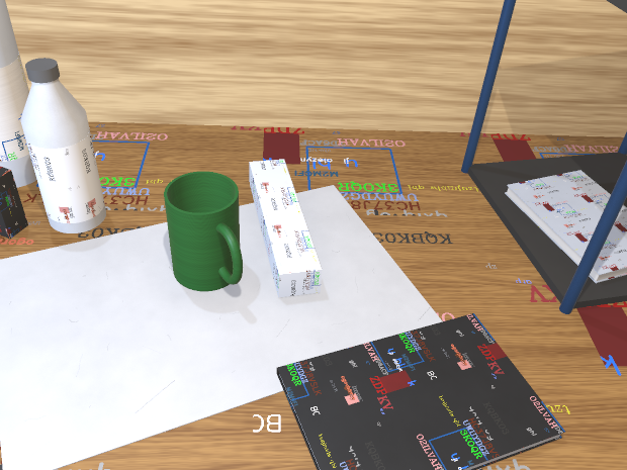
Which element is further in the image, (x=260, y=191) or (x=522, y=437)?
(x=260, y=191)

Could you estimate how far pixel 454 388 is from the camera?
1.861 feet

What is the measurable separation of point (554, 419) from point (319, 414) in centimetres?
21.0

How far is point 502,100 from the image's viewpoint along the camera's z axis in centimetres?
110.2

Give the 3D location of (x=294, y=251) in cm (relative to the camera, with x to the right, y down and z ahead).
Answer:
(-2.0, 1.7, 66.2)

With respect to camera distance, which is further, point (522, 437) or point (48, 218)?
point (48, 218)

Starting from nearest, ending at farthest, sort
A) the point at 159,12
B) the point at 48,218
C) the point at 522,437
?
the point at 522,437, the point at 48,218, the point at 159,12

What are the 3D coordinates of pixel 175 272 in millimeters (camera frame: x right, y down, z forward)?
(-148, 40, 662)

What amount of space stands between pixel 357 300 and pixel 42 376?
0.315 m

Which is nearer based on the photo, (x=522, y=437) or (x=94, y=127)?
(x=522, y=437)

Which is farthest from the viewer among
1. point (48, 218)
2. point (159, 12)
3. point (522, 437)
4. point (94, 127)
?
point (159, 12)

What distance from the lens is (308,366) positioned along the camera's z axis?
1.893 feet

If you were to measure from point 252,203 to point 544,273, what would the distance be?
1.175ft

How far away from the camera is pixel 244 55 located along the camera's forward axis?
3.372 ft

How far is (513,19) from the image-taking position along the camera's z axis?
1008 mm

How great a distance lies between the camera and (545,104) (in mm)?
1111

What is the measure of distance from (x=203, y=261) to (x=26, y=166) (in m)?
0.305

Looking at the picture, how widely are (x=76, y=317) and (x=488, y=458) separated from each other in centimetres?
41.1

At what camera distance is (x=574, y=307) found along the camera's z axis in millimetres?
670

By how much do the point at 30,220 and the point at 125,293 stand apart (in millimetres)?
178

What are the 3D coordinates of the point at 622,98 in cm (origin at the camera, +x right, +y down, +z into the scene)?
(55.4, -24.5, 111.0)

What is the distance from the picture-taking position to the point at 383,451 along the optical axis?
514 millimetres

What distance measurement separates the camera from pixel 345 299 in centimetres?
66.0
